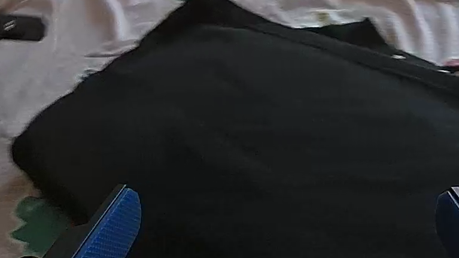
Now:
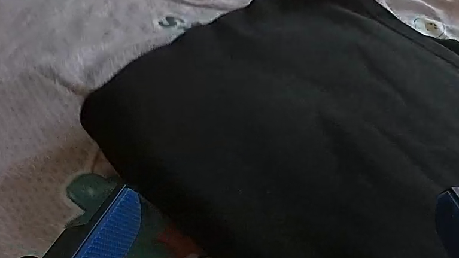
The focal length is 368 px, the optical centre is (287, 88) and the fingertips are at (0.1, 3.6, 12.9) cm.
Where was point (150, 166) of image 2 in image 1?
[60, 190]
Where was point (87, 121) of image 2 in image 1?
[18, 161]
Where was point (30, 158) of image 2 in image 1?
out of view
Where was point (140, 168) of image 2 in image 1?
[55, 191]
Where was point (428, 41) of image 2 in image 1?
[301, 33]
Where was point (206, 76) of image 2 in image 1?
[91, 112]
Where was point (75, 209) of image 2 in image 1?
[20, 223]
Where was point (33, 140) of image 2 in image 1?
out of view
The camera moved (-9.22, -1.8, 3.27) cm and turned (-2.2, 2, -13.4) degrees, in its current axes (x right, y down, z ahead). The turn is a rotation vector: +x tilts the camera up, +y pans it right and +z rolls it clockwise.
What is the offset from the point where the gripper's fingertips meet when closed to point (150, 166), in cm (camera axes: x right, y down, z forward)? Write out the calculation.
Match in image 1: (60, 190)
Lens distortion: too large to triangulate
Depth by eye ~ 13.5 cm
Right of the camera ~ -5.4 cm
Down from the camera ~ 3.0 cm
Offset = (right, down, depth) - fingertips = (-5.4, 3.0, 13.5) - (0.1, 3.6, 12.9) = (-5.5, -0.6, 0.6) cm
Between the fingers? no
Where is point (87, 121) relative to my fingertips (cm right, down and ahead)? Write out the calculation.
Match in image 1: (18, 161)
Lens distortion: too large to triangulate
Depth by eye ~ 14.4 cm
Right of the camera ~ -8.8 cm
Down from the camera ~ 1.5 cm
Offset = (right, down, depth) - fingertips = (-8.8, 1.5, 14.4) - (0.1, 3.6, 12.9) = (-8.9, -2.1, 1.5) cm
Between the fingers? no
